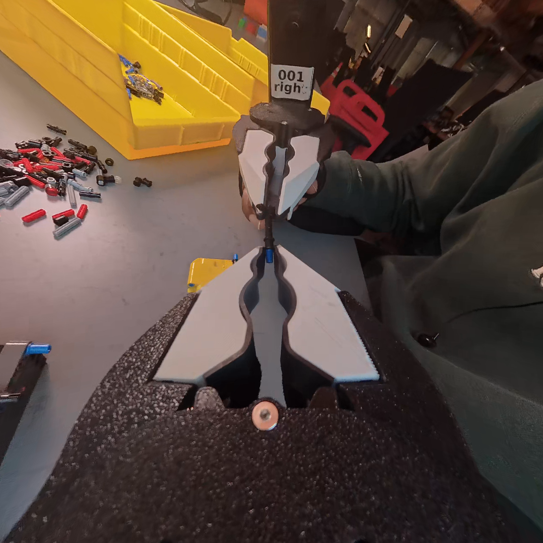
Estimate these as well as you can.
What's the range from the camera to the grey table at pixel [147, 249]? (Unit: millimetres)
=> around 210 mm
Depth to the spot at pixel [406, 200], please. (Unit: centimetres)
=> around 32.7 cm
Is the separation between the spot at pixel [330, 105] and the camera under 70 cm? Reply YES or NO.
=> NO
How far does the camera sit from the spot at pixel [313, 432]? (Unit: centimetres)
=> around 4.9 cm
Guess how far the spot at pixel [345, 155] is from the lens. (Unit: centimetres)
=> around 31.0 cm
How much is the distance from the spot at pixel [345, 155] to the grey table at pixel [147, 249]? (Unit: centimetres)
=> around 27.4 cm
